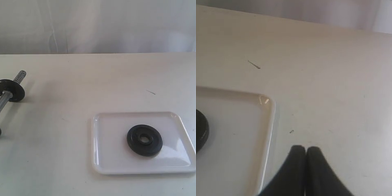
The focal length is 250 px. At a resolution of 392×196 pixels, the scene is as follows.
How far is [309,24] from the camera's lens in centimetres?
69.8

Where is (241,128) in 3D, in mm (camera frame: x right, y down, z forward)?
(-73, 43, 362)

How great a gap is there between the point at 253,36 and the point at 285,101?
25.2cm

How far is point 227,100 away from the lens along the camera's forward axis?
0.41 m

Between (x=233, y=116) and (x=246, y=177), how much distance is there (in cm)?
10.8

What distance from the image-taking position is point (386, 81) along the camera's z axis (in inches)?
19.79

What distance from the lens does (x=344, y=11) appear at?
707 mm

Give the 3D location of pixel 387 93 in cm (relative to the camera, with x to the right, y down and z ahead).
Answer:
(17.4, -0.9, 47.0)

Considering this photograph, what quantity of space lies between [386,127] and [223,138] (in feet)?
0.80

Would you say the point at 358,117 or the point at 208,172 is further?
the point at 358,117

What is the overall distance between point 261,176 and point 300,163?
0.718ft

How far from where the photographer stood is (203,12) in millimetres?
680

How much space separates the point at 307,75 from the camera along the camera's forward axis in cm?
49.1

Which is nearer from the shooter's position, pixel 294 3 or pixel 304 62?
pixel 304 62

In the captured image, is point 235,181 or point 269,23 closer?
point 235,181

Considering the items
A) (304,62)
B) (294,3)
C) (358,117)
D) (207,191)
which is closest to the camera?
(207,191)

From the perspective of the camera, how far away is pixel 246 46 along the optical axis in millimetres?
562

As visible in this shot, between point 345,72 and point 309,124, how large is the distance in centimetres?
17.6

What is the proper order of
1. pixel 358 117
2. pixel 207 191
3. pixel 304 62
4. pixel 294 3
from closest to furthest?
pixel 207 191, pixel 358 117, pixel 304 62, pixel 294 3

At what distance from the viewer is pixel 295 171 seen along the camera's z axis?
0.298ft

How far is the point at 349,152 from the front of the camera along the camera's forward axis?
34.8 centimetres

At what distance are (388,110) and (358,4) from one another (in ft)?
1.26

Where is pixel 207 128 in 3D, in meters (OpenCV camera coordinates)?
(-0.110, 0.039, 0.334)
